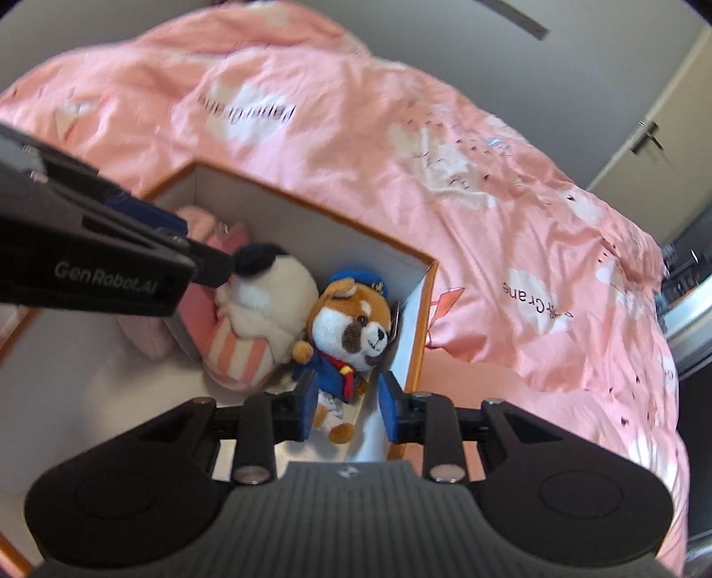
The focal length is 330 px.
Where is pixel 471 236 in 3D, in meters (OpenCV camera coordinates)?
(0.179, -0.093, 0.468)

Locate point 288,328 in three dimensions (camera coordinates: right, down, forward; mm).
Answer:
(-44, 20, 236)

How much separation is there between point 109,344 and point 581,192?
113.8cm

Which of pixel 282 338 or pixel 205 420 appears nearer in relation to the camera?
pixel 205 420

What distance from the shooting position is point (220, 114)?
43.0 cm

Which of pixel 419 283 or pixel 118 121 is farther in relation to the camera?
pixel 118 121

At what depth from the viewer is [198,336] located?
229 mm

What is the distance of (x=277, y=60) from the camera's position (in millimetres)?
457

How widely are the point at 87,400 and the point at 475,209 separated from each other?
56.8 cm

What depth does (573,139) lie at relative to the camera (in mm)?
1440

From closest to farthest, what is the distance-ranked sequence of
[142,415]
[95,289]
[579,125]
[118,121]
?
[95,289] < [142,415] < [118,121] < [579,125]

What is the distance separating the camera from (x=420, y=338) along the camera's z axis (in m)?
0.205

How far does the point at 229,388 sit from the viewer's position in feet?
0.761

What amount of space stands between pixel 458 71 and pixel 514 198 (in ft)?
4.511

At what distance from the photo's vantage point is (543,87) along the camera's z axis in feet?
4.369

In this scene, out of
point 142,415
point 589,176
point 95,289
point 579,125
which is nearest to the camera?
point 95,289

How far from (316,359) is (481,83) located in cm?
190.2

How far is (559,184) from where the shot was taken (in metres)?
0.792

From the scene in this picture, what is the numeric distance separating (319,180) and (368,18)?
5.829 ft

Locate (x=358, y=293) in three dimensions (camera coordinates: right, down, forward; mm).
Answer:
(6, -5, 248)

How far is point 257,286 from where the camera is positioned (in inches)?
8.98

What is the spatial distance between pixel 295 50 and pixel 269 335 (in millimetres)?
575

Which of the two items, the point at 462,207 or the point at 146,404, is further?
the point at 462,207
